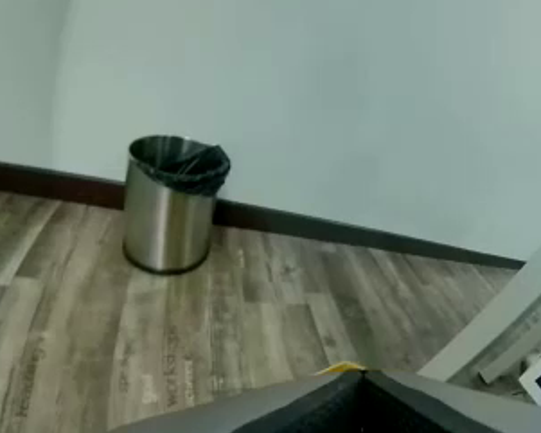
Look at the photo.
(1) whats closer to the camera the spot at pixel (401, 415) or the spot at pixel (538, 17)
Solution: spot at pixel (401, 415)
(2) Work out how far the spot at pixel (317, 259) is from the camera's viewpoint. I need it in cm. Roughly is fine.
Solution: 101
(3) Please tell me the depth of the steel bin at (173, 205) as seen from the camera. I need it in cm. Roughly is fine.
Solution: 65
